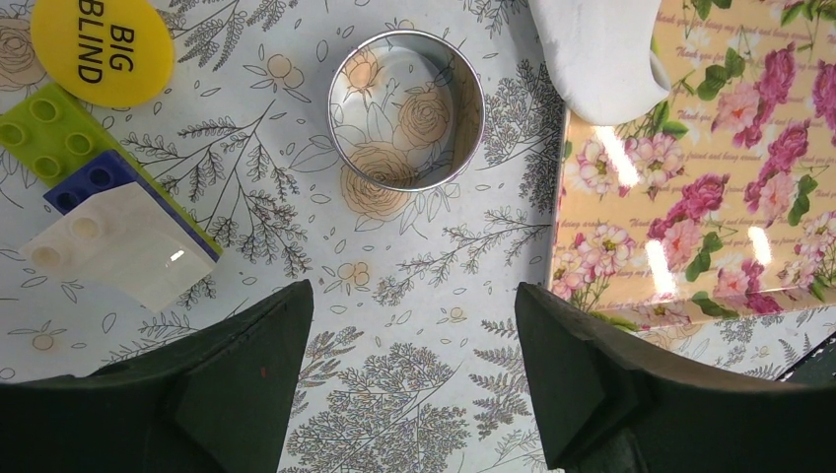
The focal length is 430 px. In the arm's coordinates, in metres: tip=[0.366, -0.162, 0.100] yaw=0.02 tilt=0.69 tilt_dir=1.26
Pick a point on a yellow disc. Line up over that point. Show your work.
Yellow disc: pixel (103, 44)
Spot straight below the gripper: (374, 240)
Error right in the picture ≈ -0.113 m
Error up in the picture ≈ 0.091 m
Picture right, in the arm's axes = (cos(yaw), sin(yaw)) = (cos(0.02), sin(0.02)) = (1.000, 0.020)
Picture up, in the arm's axes = (-sin(yaw), cos(yaw)) = (-0.020, 1.000)
Move = error right · picture right + error up · picture up = -0.113 · (1.000, 0.020) + 0.091 · (-0.020, 1.000) = (-0.115, 0.089) m
Goal = tip + move = (0.366, -0.162) + (-0.115, 0.089) = (0.251, -0.073) m
Distance to move = √((-0.115)² + 0.089²) = 0.145 m
Lined up before moving (within 0.02 m)? 0.145 ≥ 0.02, so no
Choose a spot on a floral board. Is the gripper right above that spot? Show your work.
Floral board: pixel (695, 236)
Spot straight below the gripper: (374, 240)
Error right in the picture ≈ 0.217 m
Error up in the picture ≈ -0.008 m
Picture right, in the arm's axes = (cos(yaw), sin(yaw)) = (cos(0.02), sin(0.02)) = (1.000, 0.020)
Picture up, in the arm's axes = (-sin(yaw), cos(yaw)) = (-0.020, 1.000)
Move = error right · picture right + error up · picture up = 0.217 · (1.000, 0.020) + (-0.008) · (-0.020, 1.000) = (0.217, -0.004) m
Goal = tip + move = (0.366, -0.162) + (0.217, -0.004) = (0.583, -0.166) m
Distance to move = √(0.217² + (-0.004)²) = 0.217 m
Lined up (within 0.02 m)? 0.217 ≥ 0.02, so no
